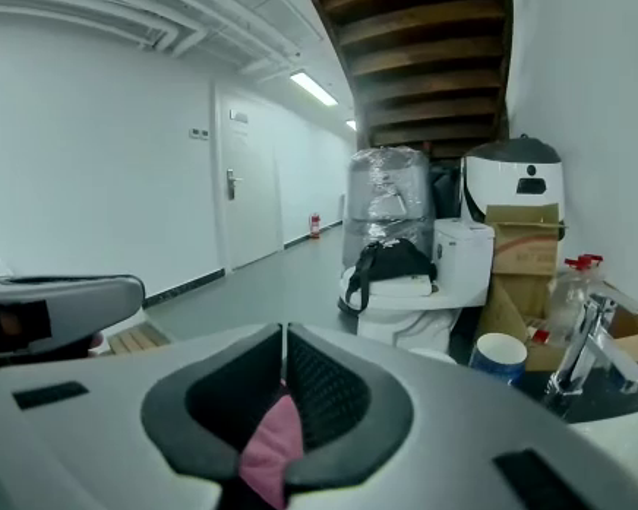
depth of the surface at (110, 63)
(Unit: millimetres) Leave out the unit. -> 801
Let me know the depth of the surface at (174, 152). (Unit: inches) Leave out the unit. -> 59.6
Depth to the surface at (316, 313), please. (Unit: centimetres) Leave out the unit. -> 162.5
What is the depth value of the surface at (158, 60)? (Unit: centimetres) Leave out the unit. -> 112.0
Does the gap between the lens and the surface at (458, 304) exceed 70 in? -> No
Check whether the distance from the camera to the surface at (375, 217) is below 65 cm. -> No
